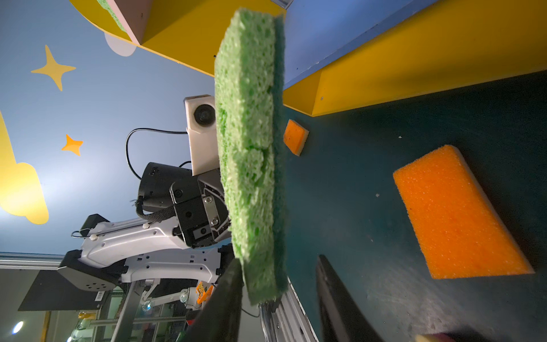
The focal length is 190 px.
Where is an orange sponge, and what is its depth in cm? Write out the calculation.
Position in the image: (295, 136)
Opposite edges: (289, 149), (299, 125)
Apparent size = √((299 − 289)² + (149 − 125)²) = 26 px
True size ≈ 7.0 cm
Depth = focal length × true size / apparent size = 190 × 7.0 / 26 = 51.2 cm
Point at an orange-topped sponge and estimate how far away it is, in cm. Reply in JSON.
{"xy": [468, 246], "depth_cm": 17.5}
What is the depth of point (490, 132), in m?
0.19
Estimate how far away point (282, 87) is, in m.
0.08
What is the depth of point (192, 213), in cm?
19.1
